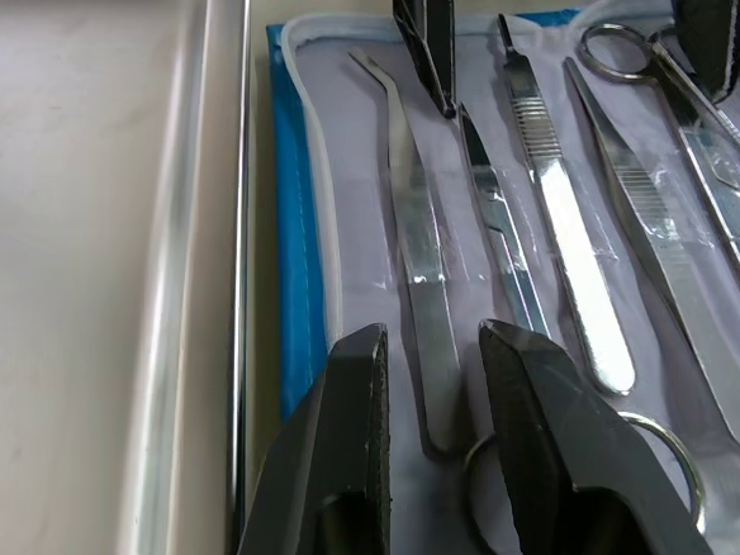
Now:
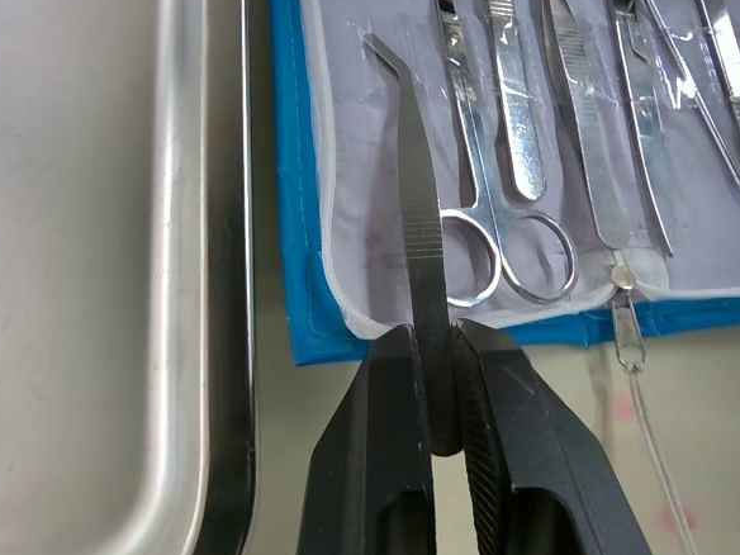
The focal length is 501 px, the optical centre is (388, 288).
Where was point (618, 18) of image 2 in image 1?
[688, 141]
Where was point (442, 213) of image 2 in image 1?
hidden
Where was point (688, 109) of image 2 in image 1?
out of view
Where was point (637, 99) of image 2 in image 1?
[738, 237]
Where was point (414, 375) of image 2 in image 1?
on the gripper
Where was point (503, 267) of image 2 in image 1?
hidden
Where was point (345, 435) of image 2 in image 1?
on the gripper
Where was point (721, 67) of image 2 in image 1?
out of view
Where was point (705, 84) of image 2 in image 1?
out of view
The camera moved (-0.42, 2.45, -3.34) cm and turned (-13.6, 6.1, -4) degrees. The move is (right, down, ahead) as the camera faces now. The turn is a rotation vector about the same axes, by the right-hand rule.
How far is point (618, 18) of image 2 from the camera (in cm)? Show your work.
Same point in image 1: (688, 141)
Lens distortion: small
With the camera's turn undone = (688, 141) rotated by (13.6, -6.1, 4) degrees = (658, 35)
Shift in x = 658 - 618 = 40 px
Pixels from centre = 658 - 388 = 270 px
Depth = (focal length * move right - pixels from centre * move ahead) / shift = (501 * (-0.42) - 270 * (-3.34)) / 40 = (-210.42 - (-901.8)) / 40 = 691.38 / 40 = 17.3 cm
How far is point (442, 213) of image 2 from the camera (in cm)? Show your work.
Same point in image 1: hidden, so can't triangulate
Depth: about 13.3 cm
